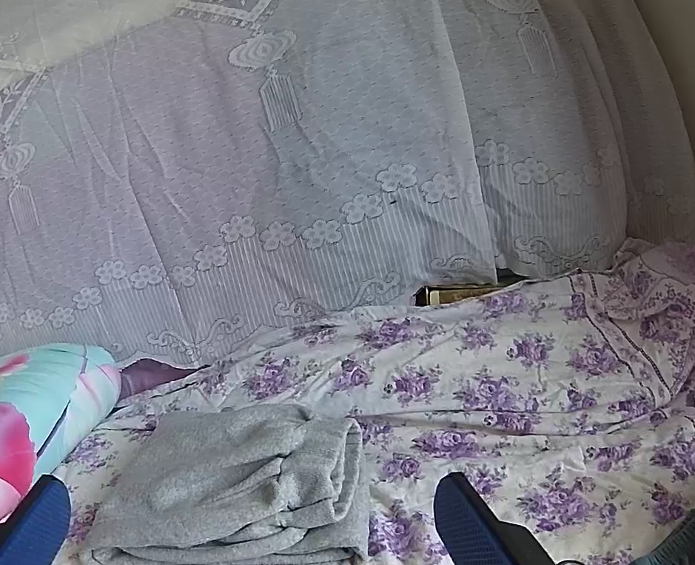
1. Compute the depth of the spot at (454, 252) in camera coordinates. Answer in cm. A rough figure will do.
59 cm
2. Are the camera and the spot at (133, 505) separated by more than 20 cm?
yes
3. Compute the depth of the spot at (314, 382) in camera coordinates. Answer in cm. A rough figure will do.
54 cm
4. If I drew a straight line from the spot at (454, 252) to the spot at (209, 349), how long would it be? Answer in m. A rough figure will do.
0.38 m
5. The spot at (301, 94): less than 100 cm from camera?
yes
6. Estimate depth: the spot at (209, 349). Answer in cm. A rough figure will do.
66 cm
